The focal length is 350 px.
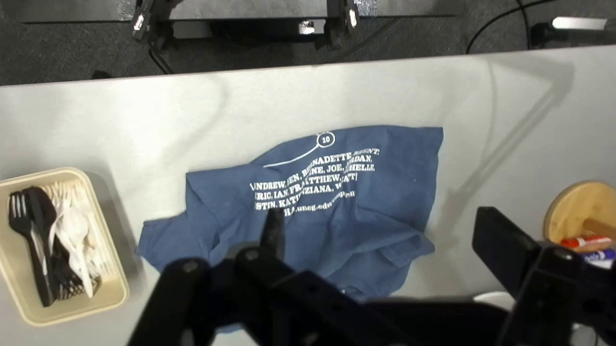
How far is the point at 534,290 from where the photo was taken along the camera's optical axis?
9.1 centimetres

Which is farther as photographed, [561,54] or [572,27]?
[572,27]

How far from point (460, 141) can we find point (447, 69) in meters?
0.13

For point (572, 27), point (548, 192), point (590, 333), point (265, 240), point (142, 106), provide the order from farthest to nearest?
point (572, 27)
point (590, 333)
point (548, 192)
point (142, 106)
point (265, 240)

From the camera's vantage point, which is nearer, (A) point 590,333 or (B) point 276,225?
(B) point 276,225

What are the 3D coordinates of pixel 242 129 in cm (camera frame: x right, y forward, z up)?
(-10.6, 55.6, 7.1)

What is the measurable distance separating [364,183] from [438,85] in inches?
7.97

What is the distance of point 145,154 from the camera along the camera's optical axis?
0.54 m

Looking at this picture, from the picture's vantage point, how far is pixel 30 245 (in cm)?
53.9

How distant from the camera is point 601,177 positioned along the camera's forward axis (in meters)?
0.69

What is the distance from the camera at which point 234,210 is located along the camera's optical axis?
568 mm

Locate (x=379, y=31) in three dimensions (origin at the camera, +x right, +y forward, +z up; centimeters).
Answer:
(25.5, 127.7, 51.6)

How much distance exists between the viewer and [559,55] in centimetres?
60.4

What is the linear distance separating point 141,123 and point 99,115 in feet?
0.19

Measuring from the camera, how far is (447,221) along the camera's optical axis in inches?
25.76

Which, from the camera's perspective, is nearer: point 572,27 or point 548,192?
point 548,192

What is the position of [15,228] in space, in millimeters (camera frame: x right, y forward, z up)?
(-433, 521, -81)

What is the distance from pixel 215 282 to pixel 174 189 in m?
0.49

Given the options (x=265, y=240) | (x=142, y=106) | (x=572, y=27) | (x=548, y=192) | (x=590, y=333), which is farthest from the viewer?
(x=572, y=27)

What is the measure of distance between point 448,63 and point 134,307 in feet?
2.18

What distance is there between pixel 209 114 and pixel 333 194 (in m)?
0.24

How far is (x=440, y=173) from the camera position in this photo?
0.63 meters

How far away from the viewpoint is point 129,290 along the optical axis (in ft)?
1.82
